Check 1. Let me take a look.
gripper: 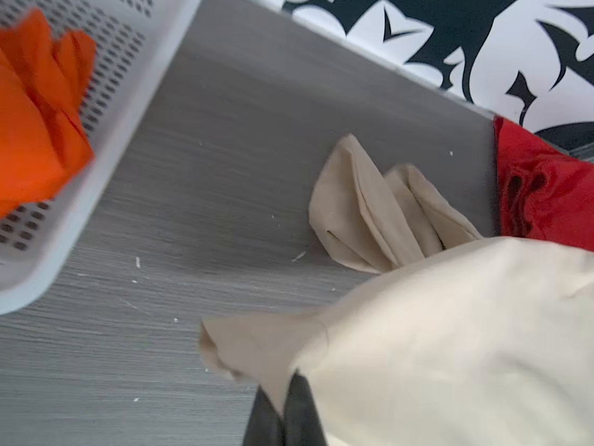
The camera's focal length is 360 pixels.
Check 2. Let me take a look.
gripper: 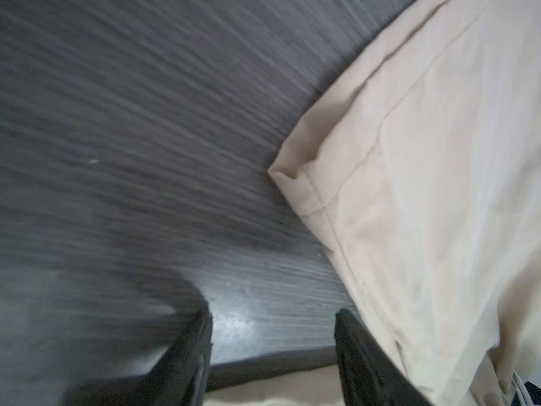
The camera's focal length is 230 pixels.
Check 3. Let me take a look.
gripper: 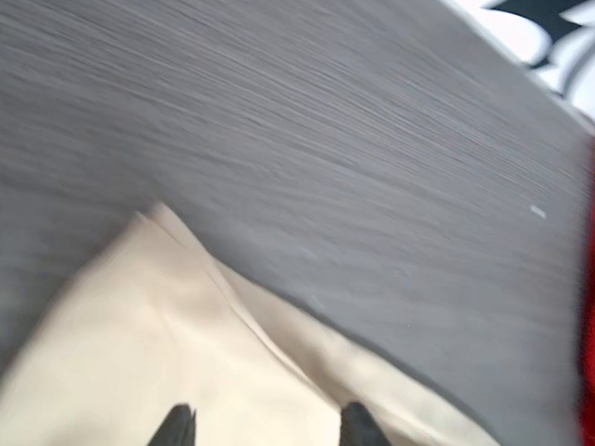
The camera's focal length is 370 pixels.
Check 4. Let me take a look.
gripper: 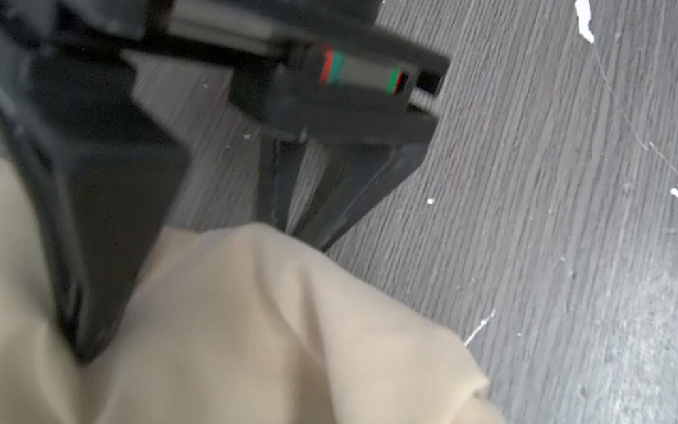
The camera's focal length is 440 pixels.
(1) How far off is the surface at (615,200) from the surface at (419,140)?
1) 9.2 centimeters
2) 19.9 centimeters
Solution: 1
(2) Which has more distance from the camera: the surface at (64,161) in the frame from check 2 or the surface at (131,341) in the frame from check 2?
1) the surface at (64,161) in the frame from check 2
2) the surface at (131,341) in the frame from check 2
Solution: 2
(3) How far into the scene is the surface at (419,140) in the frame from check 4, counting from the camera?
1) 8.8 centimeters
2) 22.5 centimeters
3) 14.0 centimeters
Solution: 3
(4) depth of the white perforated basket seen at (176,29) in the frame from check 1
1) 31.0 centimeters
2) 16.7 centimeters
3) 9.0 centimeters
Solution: 1
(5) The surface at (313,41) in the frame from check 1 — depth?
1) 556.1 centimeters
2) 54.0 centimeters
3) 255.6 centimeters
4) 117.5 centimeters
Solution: 2
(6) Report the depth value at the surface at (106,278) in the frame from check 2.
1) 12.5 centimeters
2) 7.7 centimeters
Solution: 2
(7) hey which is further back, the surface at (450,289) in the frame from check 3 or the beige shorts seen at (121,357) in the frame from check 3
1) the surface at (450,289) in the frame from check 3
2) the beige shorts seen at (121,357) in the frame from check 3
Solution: 1
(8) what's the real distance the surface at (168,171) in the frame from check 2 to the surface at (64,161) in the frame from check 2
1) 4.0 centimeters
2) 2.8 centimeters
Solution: 2
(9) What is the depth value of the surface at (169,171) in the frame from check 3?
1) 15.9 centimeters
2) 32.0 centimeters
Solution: 1
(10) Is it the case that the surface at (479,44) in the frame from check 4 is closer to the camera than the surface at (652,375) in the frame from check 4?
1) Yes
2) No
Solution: 2
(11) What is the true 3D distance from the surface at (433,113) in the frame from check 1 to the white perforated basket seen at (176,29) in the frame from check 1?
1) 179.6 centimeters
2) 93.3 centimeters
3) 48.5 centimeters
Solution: 3
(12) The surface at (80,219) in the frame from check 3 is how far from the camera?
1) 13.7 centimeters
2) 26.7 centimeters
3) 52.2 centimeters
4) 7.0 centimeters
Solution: 1
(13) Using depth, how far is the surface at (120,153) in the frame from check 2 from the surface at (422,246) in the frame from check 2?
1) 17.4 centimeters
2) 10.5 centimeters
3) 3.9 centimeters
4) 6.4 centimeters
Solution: 1
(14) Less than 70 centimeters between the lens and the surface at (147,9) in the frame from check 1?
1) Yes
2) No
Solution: 1
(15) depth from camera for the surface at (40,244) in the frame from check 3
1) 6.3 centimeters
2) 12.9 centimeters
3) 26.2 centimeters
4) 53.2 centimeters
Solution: 2
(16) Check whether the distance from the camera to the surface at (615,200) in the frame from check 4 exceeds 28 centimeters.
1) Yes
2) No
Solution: 2
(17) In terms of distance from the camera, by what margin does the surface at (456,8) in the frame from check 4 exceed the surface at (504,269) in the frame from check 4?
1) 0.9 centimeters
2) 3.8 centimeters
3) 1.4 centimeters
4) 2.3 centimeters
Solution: 2
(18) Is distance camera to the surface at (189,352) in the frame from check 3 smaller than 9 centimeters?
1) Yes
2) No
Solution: 2
